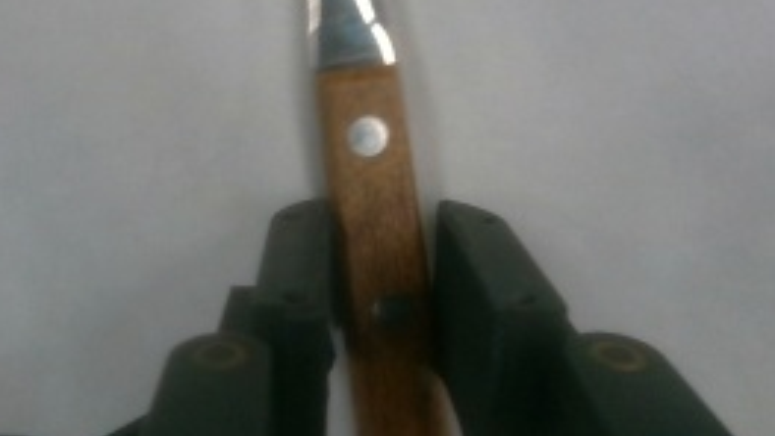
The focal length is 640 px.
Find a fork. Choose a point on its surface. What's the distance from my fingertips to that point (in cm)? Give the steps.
Where the fingertips would meet: pixel (376, 246), depth ~ 11.2 cm
Fork: pixel (375, 195), depth ~ 8.7 cm
Ahead = object depth - fingertip depth = 8.7 - 11.2 = -2.5 cm
Right of the fingertips ~ -0.2 cm
Down from the fingertips ~ -0.8 cm
Total distance = sqrt(ahead**2 + right**2 + down**2) = sqrt((-2.5)**2 + (-0.2)**2 + (-0.8)**2) = 2.6 cm
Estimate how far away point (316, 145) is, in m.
0.109
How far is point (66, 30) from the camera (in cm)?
10.7
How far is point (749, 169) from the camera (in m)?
0.111
